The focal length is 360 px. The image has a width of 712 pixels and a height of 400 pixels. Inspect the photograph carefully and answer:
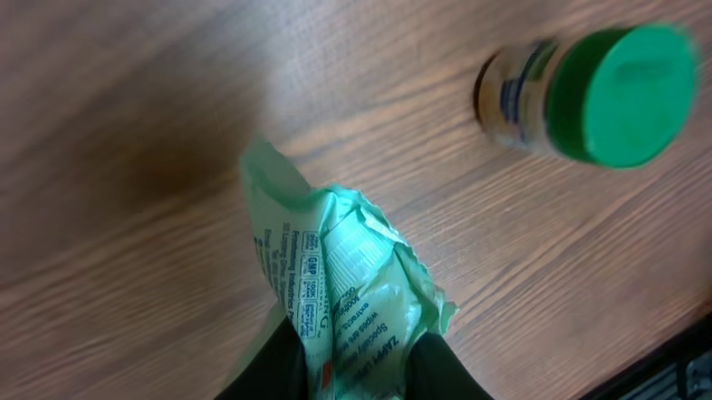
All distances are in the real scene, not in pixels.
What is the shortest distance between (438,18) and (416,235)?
139 millimetres

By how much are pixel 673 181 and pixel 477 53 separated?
0.232 meters

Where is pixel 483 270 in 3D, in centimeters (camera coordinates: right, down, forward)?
(9.9, 5.5, 28.4)

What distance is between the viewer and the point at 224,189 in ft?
0.684

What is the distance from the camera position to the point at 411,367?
72mm

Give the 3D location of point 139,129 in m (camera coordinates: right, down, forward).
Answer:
(-0.114, -0.037, 0.187)

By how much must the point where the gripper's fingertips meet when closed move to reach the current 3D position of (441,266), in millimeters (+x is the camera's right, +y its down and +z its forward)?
(63, 15, 175)

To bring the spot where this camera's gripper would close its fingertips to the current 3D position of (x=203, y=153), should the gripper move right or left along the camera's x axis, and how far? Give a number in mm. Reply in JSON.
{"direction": "left", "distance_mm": 85}

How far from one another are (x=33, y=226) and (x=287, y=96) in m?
0.149

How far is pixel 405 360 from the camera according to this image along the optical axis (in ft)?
0.230

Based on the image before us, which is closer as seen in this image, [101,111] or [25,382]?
[101,111]

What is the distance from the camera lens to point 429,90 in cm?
22.5

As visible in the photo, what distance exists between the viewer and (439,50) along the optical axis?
0.719ft

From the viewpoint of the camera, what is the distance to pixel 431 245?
0.859ft

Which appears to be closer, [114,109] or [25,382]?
[114,109]

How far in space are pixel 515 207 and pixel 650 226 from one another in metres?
0.155

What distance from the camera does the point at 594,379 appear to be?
373mm

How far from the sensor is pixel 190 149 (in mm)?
197

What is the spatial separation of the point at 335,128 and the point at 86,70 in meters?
0.127

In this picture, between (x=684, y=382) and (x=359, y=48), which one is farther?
(x=684, y=382)

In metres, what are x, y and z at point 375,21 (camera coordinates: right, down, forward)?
(0.010, -0.102, 0.204)

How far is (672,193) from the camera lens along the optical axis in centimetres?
31.8

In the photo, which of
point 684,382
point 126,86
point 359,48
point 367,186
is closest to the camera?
point 126,86

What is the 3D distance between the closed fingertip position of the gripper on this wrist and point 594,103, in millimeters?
148

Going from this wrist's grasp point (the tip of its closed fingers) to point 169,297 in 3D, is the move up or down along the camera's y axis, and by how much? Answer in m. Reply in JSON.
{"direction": "down", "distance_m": 0.025}

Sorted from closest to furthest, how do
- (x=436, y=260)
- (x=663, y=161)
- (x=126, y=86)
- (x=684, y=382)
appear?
(x=126, y=86) < (x=436, y=260) < (x=663, y=161) < (x=684, y=382)
